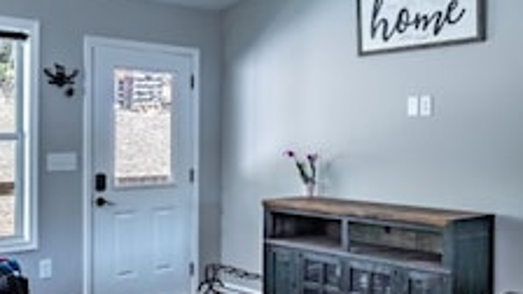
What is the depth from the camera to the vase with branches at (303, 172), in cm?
497.3
